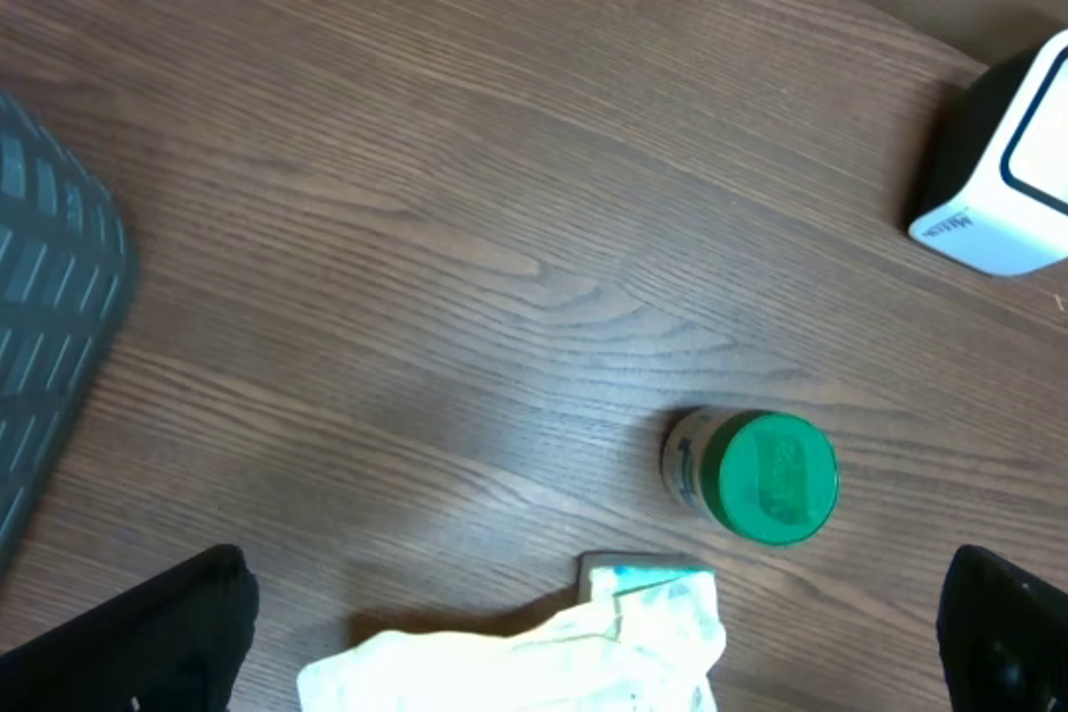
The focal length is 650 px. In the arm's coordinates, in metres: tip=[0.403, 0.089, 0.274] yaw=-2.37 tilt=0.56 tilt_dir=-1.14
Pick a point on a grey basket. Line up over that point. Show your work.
Grey basket: at (32, 246)
Going straight down, the gripper lands at: (465, 449)
Error right in the picture ≈ -0.157 m
Error up in the picture ≈ 0.081 m
Picture right, in the arm's axes = (cos(yaw), sin(yaw)) = (cos(-2.37), sin(-2.37)) = (-0.717, -0.697)
Picture up, in the arm's axes = (-sin(yaw), cos(yaw)) = (0.697, -0.717)
Move = error right * picture right + error up * picture up = -0.157 * (-0.717, -0.697) + 0.081 * (0.697, -0.717) = (0.169, 0.051) m
New position = tip + move = (0.403, 0.089) + (0.169, 0.051) = (0.572, 0.140) m
Length of the move = sqrt(0.169^2 + 0.051^2) = 0.177 m
Lined up before moving (within 0.02 m)? 0.177 >= 0.02, so no
